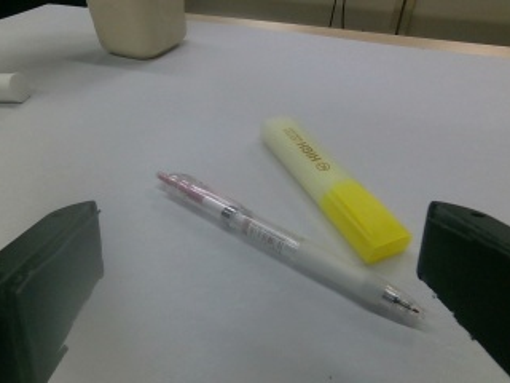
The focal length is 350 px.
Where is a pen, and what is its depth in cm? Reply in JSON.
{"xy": [306, 257], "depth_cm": 15.4}
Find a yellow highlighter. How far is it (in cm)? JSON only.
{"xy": [378, 236], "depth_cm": 15.3}
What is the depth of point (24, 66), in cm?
37.3
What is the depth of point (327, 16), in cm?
136.0
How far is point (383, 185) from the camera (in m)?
0.197
